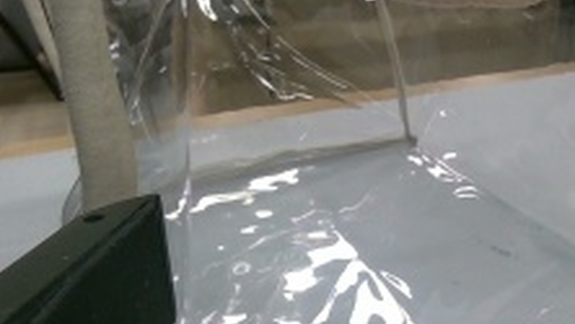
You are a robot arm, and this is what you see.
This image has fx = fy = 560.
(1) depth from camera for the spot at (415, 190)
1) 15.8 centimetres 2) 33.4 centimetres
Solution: 2) 33.4 centimetres
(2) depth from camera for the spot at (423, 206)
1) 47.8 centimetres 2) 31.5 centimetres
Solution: 2) 31.5 centimetres
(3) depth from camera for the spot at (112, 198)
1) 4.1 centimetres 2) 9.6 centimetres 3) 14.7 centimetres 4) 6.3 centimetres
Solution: 2) 9.6 centimetres
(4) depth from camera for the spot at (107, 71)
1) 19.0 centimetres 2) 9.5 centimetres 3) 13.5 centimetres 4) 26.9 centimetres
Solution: 2) 9.5 centimetres
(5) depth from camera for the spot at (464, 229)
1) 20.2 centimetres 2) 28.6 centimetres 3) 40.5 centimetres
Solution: 2) 28.6 centimetres
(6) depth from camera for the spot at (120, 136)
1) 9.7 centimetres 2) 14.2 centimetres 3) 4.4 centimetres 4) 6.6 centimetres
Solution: 1) 9.7 centimetres
